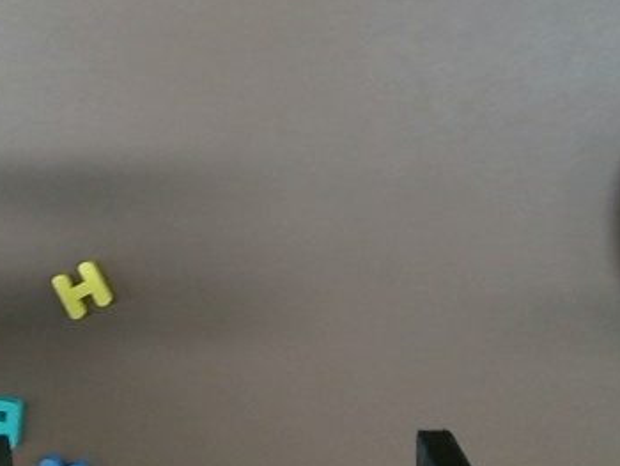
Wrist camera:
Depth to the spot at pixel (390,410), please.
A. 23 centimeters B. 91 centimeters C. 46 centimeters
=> C
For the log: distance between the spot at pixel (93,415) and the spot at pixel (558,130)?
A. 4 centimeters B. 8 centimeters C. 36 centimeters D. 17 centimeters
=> C
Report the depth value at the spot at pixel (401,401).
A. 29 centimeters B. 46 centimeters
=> B
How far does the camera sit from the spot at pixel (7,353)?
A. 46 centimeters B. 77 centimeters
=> A
